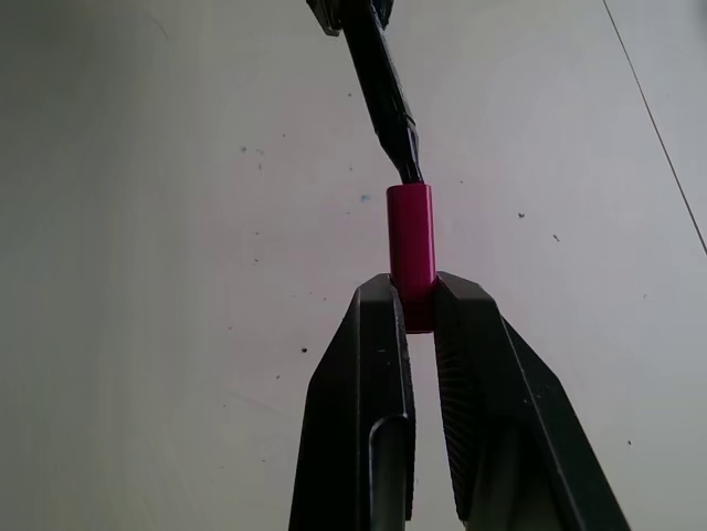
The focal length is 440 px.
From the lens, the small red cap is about 9.8 centimetres away.
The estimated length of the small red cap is 3.4 centimetres.
